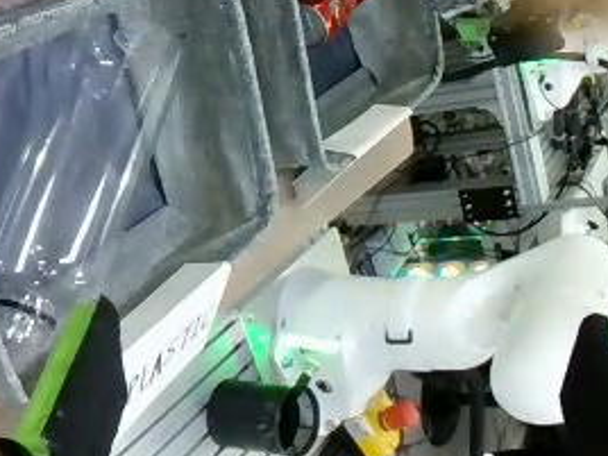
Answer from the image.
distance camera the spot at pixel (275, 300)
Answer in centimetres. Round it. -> Maybe 101 centimetres.
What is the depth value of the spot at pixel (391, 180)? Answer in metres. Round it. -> Approximately 2.35 metres.
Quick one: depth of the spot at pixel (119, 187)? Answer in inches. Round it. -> Estimated at 24 inches.
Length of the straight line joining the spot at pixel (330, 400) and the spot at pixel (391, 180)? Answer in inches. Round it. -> Just about 55 inches.
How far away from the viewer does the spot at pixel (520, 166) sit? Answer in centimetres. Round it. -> That's 196 centimetres.
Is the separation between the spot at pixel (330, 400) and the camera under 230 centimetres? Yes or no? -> Yes.
